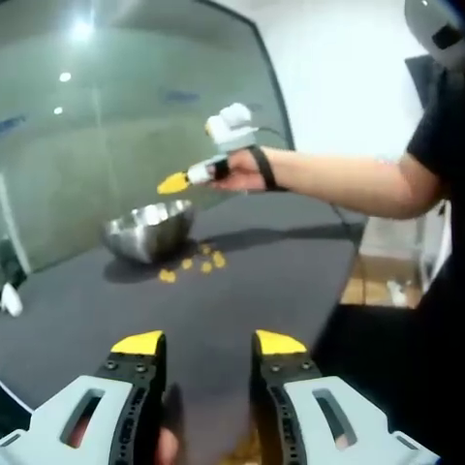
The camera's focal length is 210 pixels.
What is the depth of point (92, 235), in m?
0.65
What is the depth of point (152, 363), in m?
0.07
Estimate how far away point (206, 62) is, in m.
0.83
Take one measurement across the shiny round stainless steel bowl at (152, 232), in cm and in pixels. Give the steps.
Physical size ≈ 16.1 cm
Edge pixels: (108, 248), (193, 219)
Size in pixels = √((193 - 108)² + (248 - 219)²) = 90 px
